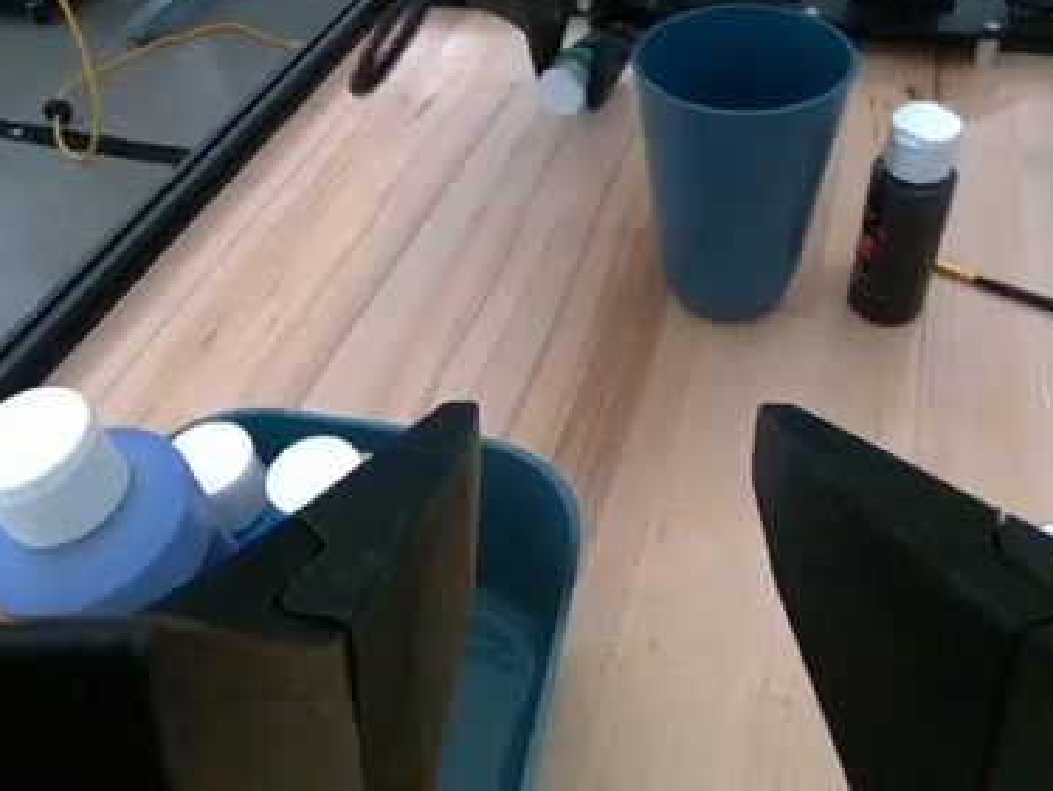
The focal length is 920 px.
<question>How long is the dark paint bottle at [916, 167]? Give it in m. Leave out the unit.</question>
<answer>0.100</answer>
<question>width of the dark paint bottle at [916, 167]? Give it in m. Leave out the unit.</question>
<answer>0.032</answer>
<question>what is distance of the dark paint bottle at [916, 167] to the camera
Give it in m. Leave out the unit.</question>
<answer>0.357</answer>
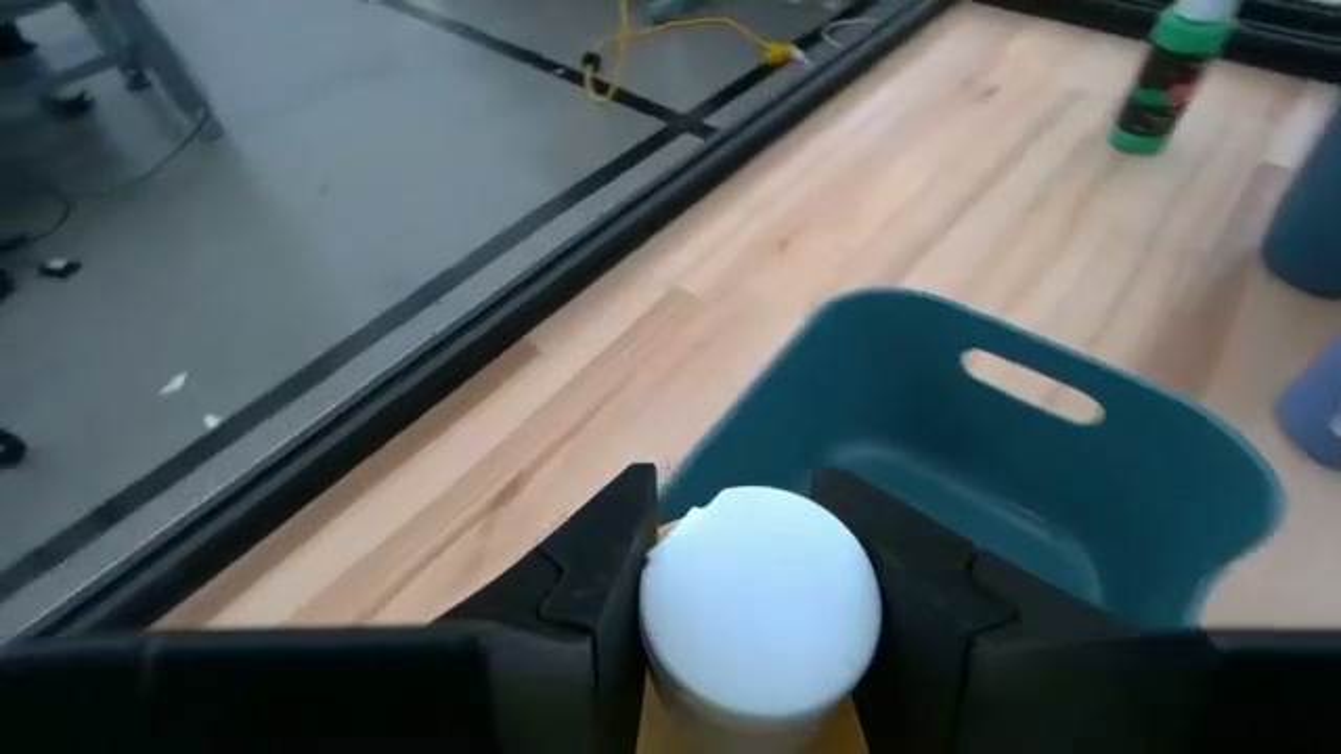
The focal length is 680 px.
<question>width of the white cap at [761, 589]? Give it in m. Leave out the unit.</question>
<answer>0.025</answer>
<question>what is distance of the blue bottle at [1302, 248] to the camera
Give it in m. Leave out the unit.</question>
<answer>0.326</answer>
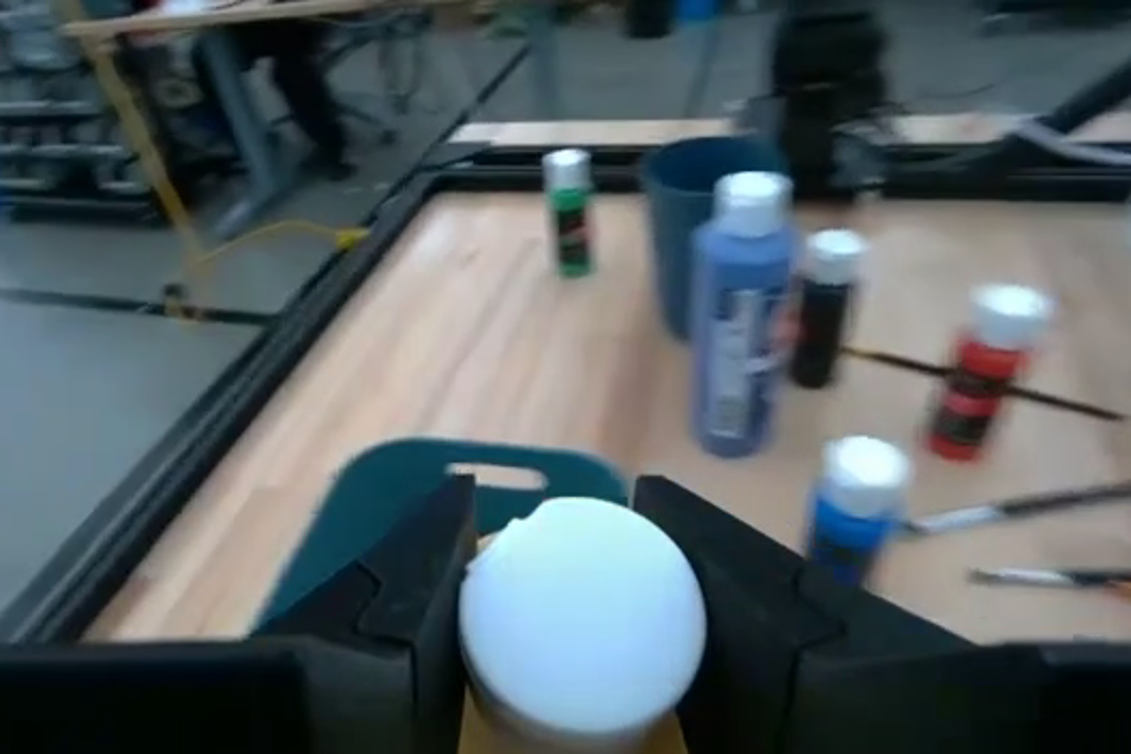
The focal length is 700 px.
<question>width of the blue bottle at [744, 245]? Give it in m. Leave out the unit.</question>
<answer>0.049</answer>
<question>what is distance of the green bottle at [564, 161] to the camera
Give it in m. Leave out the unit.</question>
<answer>0.527</answer>
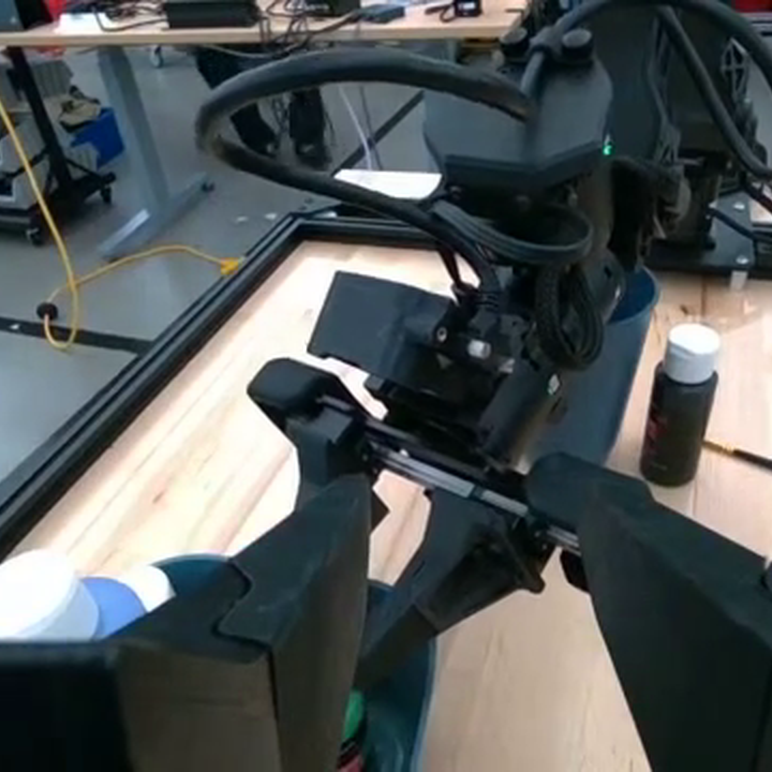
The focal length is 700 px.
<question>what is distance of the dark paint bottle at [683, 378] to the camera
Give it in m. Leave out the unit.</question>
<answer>0.371</answer>
